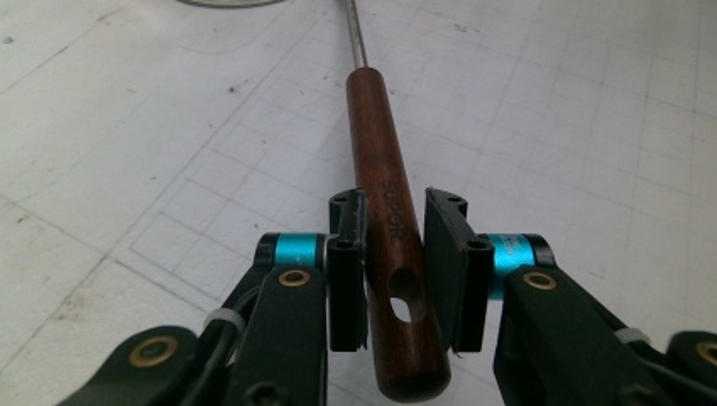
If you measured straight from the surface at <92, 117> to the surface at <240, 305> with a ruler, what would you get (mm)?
189 mm.
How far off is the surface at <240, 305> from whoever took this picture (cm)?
6.7 cm.
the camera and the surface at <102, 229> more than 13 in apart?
No.
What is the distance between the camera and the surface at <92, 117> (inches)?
7.7 in.
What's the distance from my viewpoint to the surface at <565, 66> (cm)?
21.5 cm.
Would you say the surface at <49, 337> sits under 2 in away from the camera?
No.
